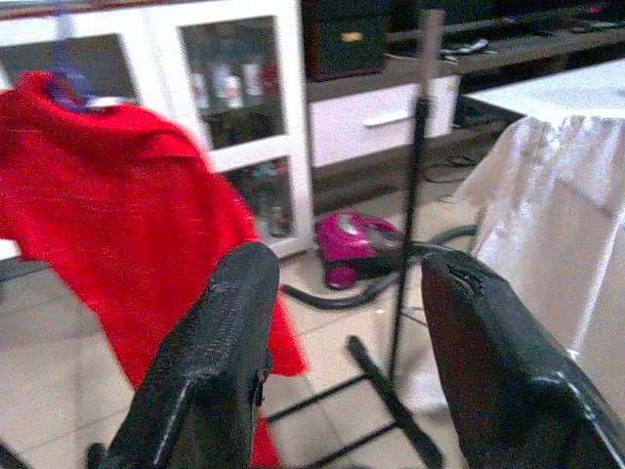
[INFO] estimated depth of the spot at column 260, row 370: 8cm
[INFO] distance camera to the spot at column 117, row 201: 41cm
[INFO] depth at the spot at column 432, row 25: 51cm
